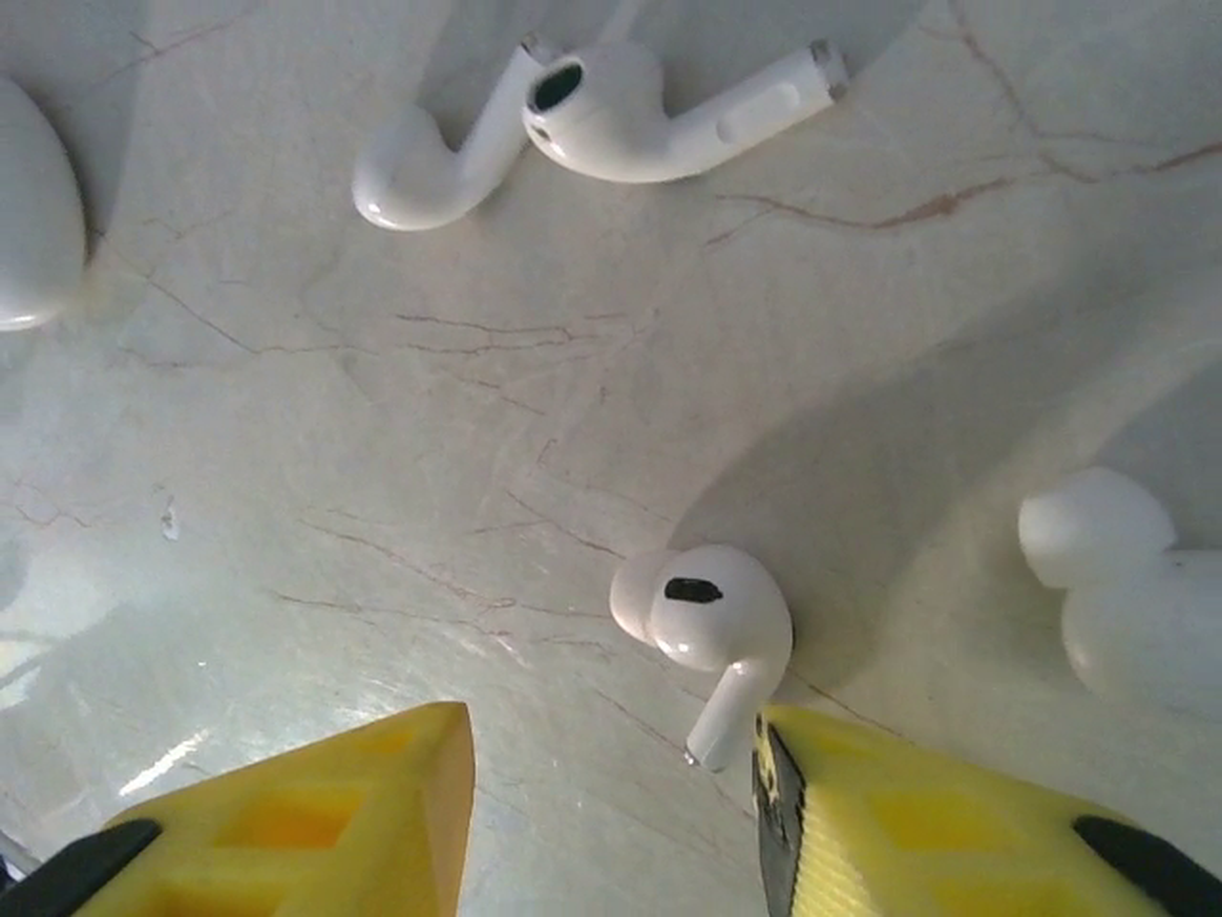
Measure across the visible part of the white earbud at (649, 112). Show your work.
Physical size ≈ 3.0 cm
Opposite edges: (524, 112), (818, 112)
Size in the image = 818 - 524 = 294 px
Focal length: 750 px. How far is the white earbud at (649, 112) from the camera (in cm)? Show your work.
Depth = focal length × physical size / size in the image = 750 × 3.0 / 294 = 7.7 cm
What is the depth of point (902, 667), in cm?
9.1
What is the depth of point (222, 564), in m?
0.16
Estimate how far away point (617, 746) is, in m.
0.12
